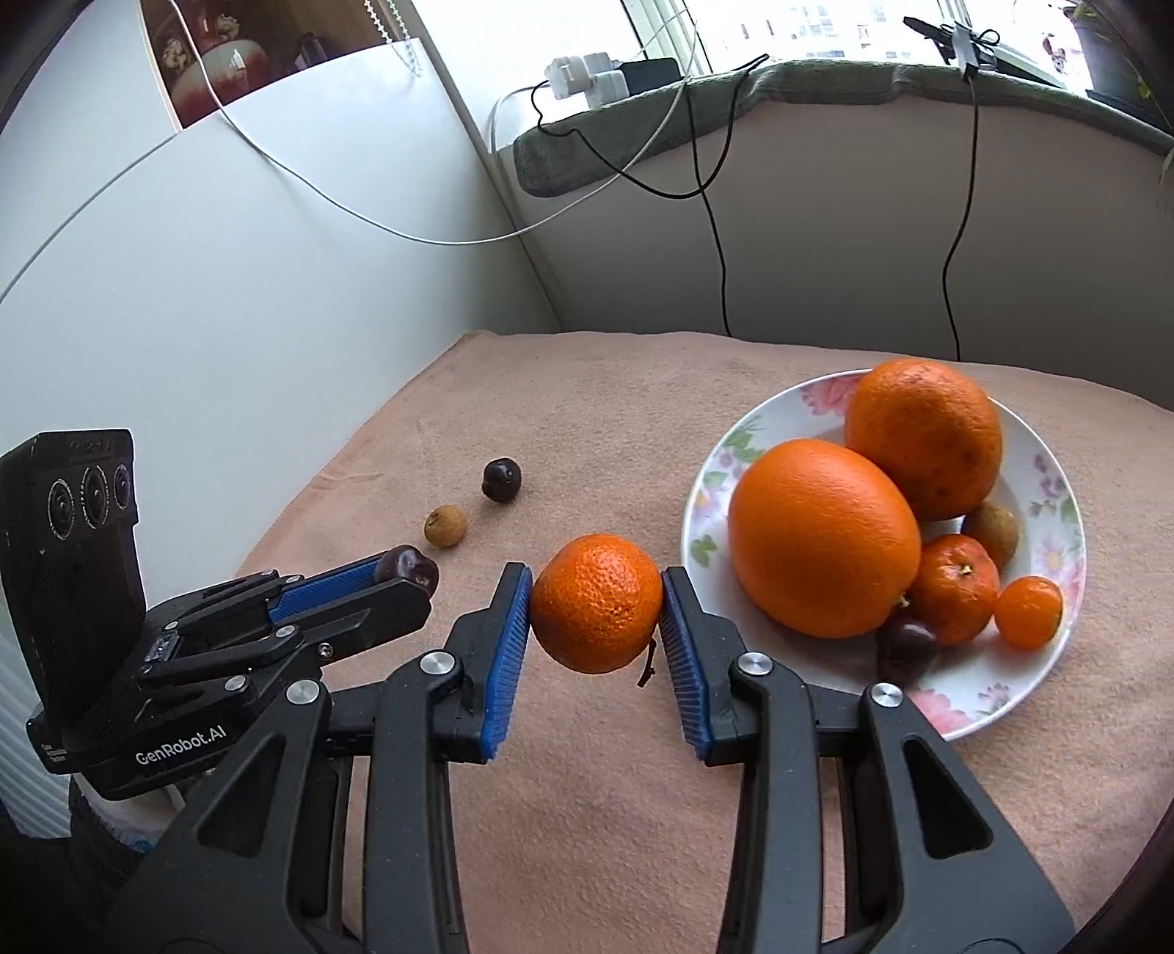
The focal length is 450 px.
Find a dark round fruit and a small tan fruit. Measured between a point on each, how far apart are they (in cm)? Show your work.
Dark round fruit: at (503, 475), depth ~ 27.3 cm
Small tan fruit: at (446, 525), depth ~ 26.4 cm
Difference across the image ~ 4.6 cm
Depth difference = 27.3 - 26.4 = 0.9 cm
Straight-line distance = sqrt(difference across the image**2 + depth difference**2) = sqrt(4.6**2 + 0.9**2) = 4.7 cm
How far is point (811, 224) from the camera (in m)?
0.326
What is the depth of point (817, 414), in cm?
20.5
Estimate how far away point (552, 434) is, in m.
0.312
